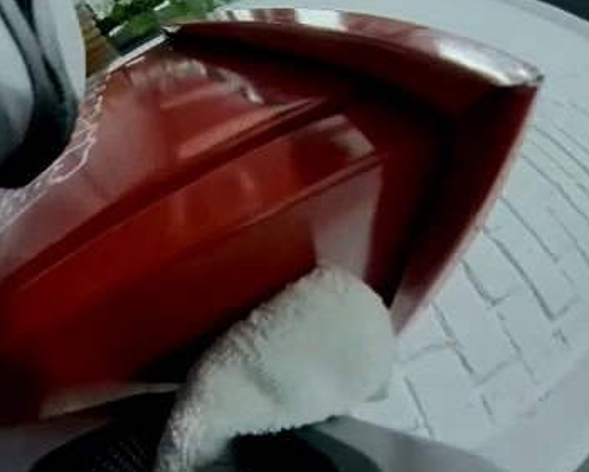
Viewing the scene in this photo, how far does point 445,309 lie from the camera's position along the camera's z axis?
0.851ft

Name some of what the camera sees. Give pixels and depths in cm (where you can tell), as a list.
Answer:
- brick wall (584, 270)
- cloth (290, 348): 7.1 cm
- fire extinguisher box (231, 169)

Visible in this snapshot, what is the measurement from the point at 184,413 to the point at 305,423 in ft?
0.131

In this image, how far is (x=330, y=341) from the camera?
75mm

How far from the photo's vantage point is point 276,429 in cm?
7.0

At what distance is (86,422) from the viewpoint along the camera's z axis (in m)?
0.046

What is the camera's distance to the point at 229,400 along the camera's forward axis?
6.4 centimetres

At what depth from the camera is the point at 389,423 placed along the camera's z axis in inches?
7.95

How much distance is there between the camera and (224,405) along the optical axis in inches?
2.50

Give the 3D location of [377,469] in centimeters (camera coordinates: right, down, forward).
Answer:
(2.5, 5.4, 4.9)

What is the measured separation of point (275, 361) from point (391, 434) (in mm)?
42

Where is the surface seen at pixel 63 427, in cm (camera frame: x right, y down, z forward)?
(-6.3, 5.6, 4.0)

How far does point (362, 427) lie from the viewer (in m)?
0.070
